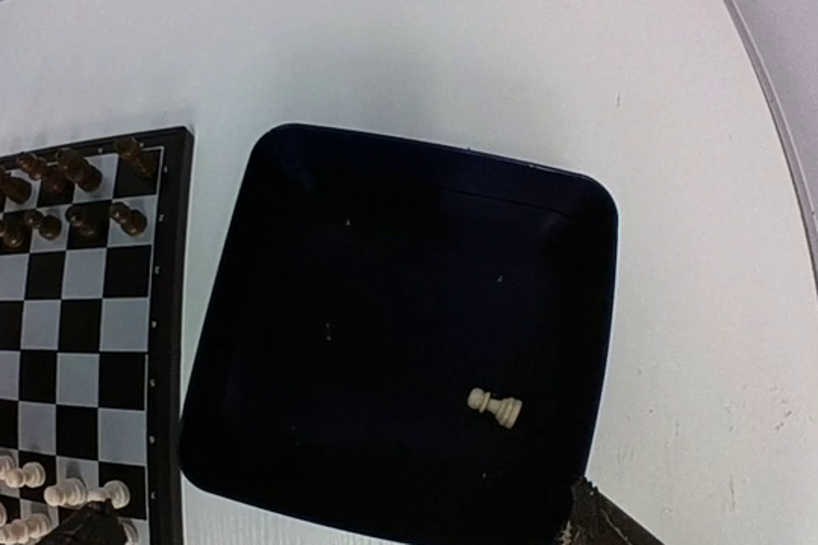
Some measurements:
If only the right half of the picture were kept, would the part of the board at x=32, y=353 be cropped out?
Yes.
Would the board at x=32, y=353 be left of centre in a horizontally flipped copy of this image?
No.
